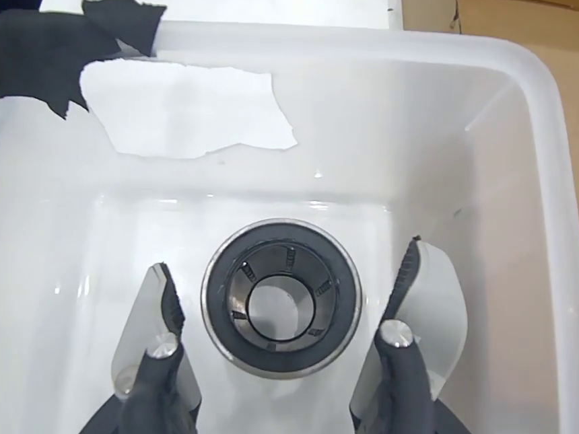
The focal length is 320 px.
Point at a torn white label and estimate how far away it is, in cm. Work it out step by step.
Pixel: (155, 109)
Edge pixels: (88, 103), (286, 119)
Size in the image = √((286 − 88)² + (119 − 103)²) = 199 px
Actual size ≈ 7.1 cm
Depth = focal length × actual size ÷ size in the image = 320 × 7.1 ÷ 199 = 11.4 cm
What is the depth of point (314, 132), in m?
0.126
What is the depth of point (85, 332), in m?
0.164
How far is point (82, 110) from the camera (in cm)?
11.4
